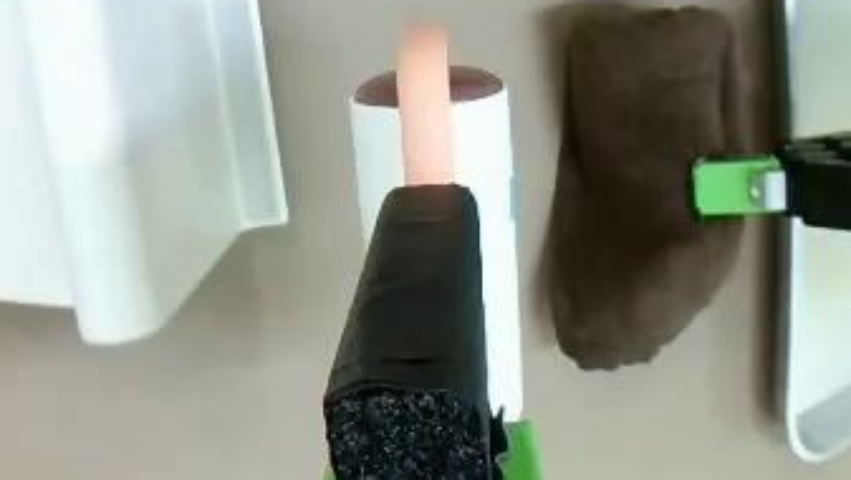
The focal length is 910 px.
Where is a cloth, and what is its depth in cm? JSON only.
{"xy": [640, 210], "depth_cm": 41.3}
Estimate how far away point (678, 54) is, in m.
0.39
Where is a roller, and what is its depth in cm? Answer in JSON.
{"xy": [438, 210], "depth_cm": 15.3}
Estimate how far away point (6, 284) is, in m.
0.28
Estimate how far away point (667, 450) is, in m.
0.52
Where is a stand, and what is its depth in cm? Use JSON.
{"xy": [89, 137], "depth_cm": 23.6}
